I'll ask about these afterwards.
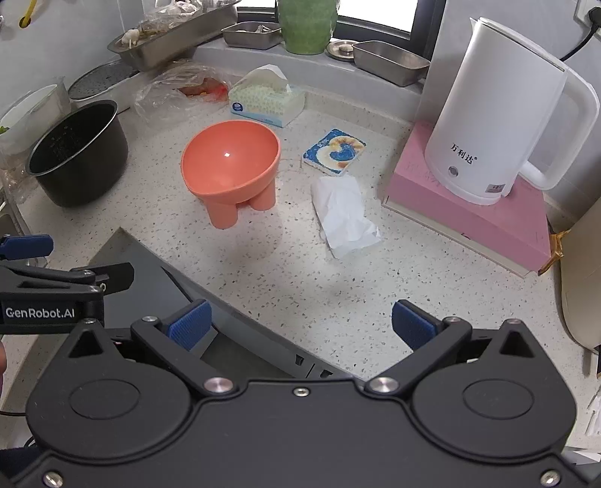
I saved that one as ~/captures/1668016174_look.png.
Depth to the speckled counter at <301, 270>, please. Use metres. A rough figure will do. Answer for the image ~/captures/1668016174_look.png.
0.32 meters
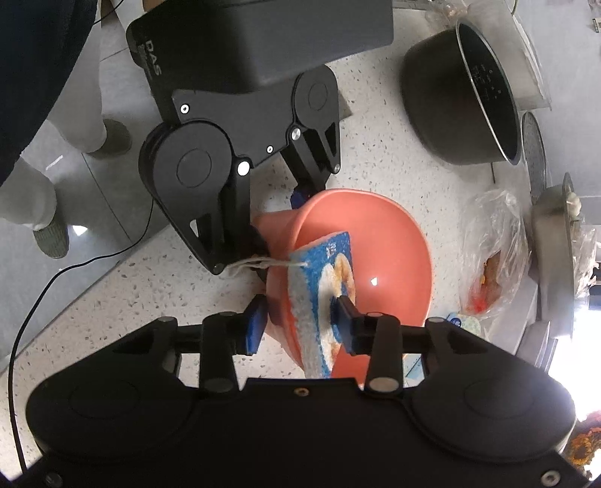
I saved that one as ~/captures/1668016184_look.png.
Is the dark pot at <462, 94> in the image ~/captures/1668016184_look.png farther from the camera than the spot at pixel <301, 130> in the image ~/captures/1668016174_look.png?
no
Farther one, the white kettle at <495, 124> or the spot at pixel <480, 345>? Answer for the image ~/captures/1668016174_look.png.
the white kettle at <495, 124>
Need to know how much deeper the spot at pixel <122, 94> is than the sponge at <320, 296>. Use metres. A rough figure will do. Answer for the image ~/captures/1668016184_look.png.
0.62 meters
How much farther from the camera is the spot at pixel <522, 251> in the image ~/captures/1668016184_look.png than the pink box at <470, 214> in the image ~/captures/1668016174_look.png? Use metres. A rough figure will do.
0.05 meters
